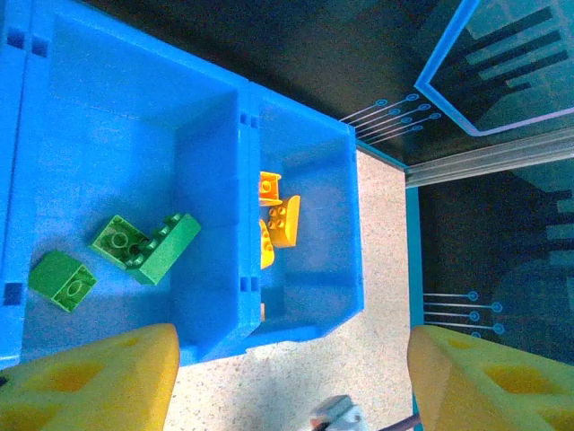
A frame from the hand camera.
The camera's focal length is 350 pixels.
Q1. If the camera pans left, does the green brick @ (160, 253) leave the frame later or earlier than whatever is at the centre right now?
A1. later

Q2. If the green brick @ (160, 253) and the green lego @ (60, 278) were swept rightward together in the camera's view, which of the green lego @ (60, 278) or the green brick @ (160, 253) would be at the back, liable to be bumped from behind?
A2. the green lego

